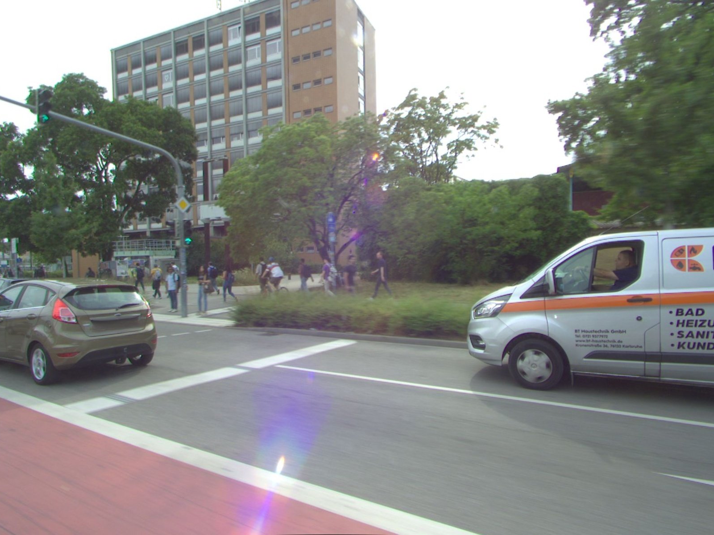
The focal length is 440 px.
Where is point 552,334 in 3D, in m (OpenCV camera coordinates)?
(2.42, 0.80, 5.60)

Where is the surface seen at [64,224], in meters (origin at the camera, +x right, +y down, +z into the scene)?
(-12.92, -1.85, 18.61)

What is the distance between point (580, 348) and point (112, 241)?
42.7m

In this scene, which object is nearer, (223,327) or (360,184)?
(223,327)

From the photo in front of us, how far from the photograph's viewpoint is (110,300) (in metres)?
7.39

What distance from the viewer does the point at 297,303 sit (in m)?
11.1

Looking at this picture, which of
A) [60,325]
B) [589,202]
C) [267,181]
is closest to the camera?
[60,325]

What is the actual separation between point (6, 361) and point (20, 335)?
1.68 meters

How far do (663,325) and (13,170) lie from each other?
163 ft

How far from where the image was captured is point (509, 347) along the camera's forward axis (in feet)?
19.3

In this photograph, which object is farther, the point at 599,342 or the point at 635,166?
the point at 635,166

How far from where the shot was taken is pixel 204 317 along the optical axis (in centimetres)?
1415

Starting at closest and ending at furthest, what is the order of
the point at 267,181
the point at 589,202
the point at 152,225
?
the point at 267,181 < the point at 589,202 < the point at 152,225

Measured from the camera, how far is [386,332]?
1006 centimetres

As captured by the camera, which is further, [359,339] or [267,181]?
[267,181]

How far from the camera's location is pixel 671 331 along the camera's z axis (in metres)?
5.07

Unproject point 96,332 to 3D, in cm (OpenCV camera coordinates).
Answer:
(-351, 85, 567)

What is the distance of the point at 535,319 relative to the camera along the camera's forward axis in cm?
574

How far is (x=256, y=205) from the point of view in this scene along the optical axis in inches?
667

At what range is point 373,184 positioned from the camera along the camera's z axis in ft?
73.7

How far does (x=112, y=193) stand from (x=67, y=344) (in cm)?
4009

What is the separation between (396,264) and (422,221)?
11.3 m

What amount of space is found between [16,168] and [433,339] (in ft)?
150
